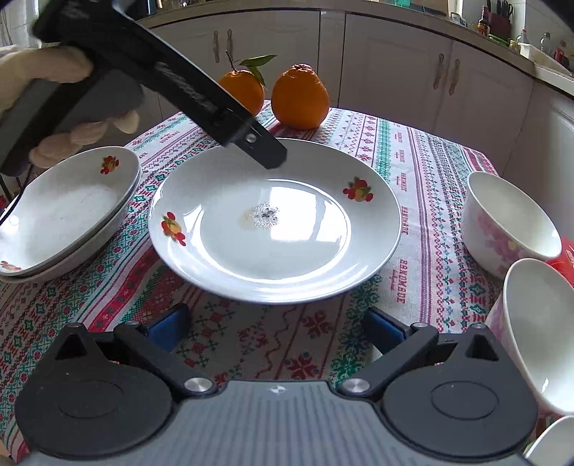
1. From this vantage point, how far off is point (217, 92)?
I'd say 10cm.
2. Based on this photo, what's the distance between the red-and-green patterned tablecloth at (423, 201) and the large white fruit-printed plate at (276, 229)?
That's roughly 16cm.
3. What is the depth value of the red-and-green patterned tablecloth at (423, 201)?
24cm, roughly.
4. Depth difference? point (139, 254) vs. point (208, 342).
4cm more distance.
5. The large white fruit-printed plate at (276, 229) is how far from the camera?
It's 21cm away.
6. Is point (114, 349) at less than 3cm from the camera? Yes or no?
No
